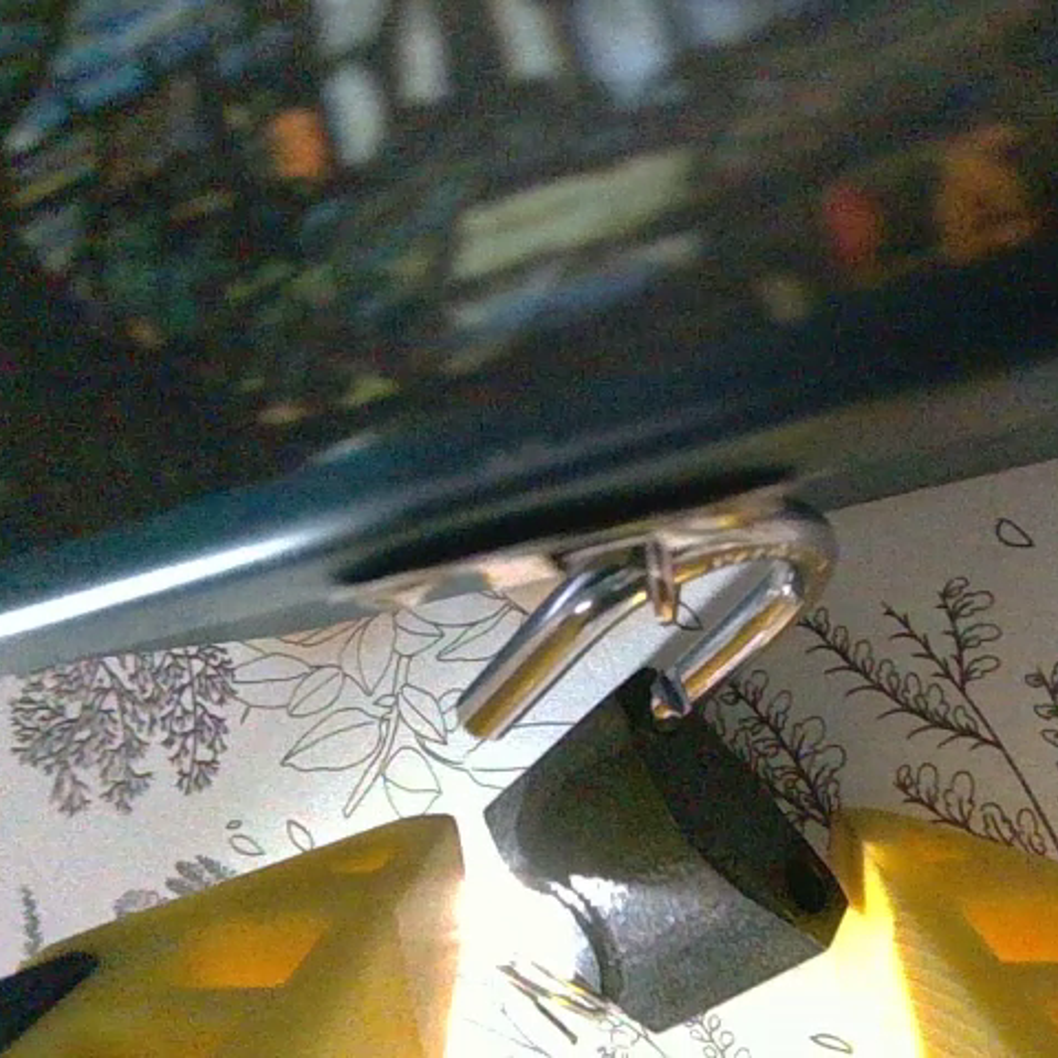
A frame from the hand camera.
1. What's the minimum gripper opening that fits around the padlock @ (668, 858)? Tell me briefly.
About 34 mm, judging by the image.
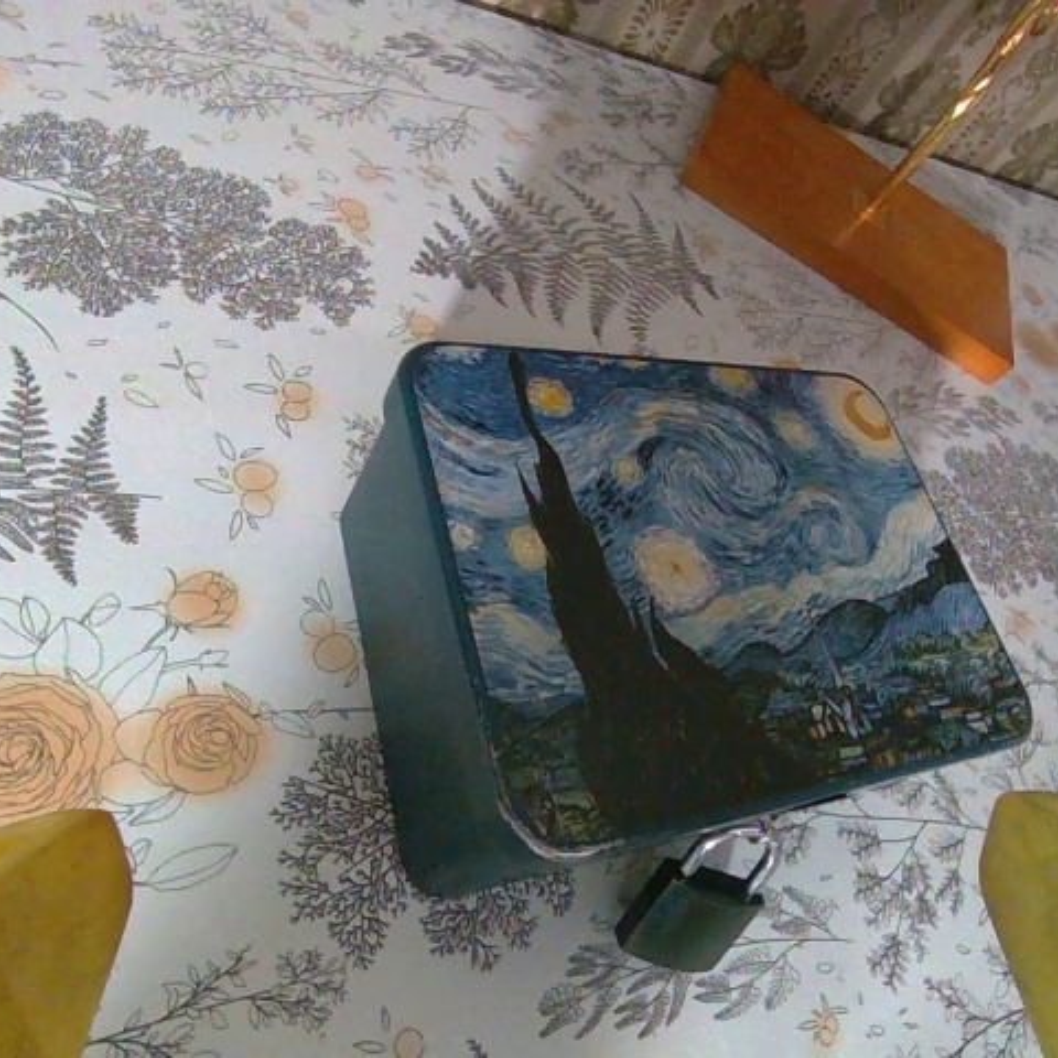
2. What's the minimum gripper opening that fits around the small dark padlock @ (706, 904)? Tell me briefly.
About 29 mm, judging by the image.
